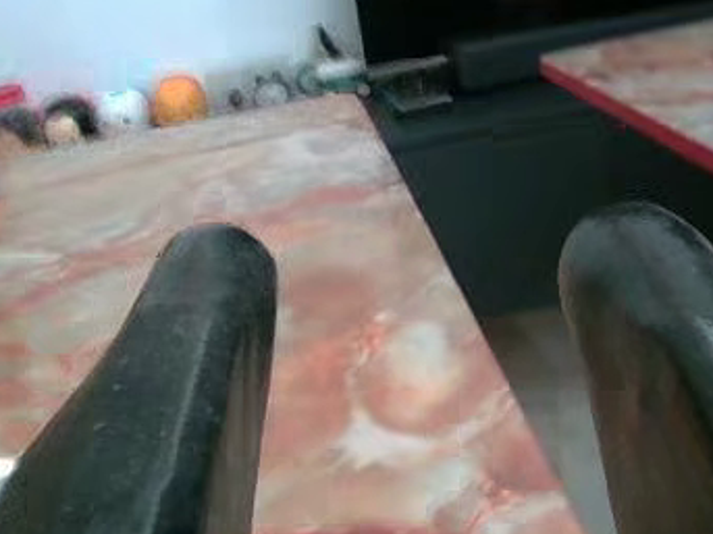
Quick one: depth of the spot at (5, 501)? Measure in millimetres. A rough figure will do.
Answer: around 64 mm
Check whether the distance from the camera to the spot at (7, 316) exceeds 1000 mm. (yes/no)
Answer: no
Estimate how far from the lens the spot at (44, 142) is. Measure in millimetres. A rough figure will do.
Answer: around 1481 mm
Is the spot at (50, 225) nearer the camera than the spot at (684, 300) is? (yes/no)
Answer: no
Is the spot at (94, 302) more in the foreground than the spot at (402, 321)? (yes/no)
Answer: no
